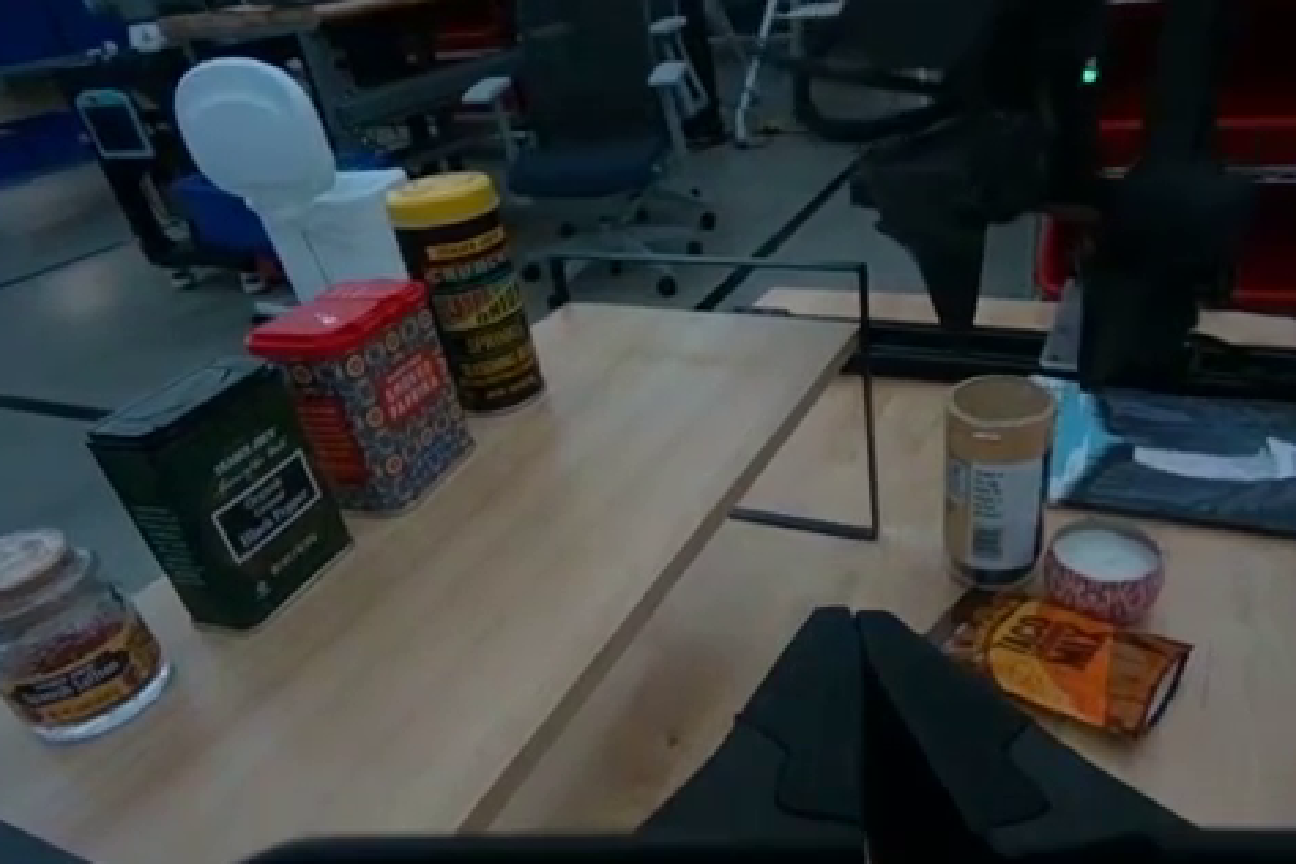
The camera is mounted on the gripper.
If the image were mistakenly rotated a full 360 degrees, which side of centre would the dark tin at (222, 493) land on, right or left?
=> left
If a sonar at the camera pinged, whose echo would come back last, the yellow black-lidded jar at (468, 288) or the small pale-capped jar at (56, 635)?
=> the yellow black-lidded jar
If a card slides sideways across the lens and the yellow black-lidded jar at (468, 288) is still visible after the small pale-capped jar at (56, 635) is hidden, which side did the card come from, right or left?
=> left
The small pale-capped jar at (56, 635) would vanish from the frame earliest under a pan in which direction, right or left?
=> right
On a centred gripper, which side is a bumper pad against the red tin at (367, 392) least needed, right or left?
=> right
